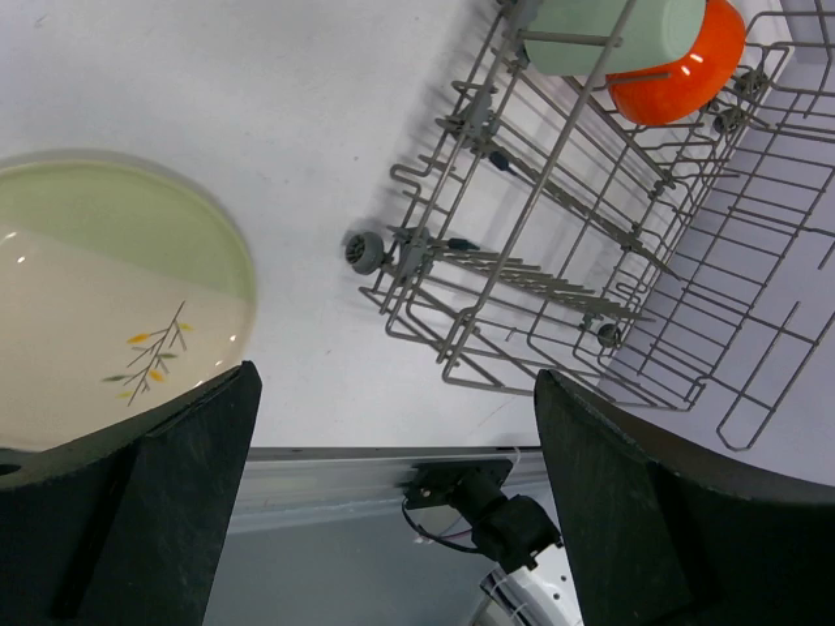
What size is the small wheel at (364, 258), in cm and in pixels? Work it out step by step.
Actual span ≈ 3.3 cm
Edges: (364, 232), (364, 274)
Span in pixels = 274 - 232 = 42 px
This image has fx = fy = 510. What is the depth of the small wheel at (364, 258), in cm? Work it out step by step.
Distance from the camera = focal length · actual span / span in pixels = 510 · 3.3 / 42 = 40.1 cm
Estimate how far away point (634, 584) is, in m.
0.08
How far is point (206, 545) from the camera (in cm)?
11.3
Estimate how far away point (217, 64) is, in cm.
31.6
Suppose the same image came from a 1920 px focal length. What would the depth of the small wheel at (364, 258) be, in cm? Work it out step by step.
Distance from the camera = focal length · actual span / span in pixels = 1920 · 3.3 / 42 = 150.9 cm
